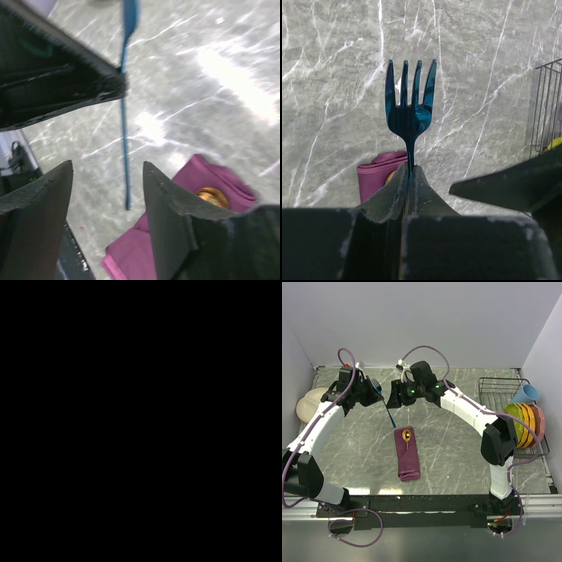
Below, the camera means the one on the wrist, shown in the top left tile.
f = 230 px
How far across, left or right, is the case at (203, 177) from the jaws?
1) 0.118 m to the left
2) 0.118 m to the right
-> 2)
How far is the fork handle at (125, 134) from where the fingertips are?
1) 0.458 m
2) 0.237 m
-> 2)
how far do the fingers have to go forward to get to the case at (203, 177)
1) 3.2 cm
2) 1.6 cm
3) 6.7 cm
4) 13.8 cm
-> 3)
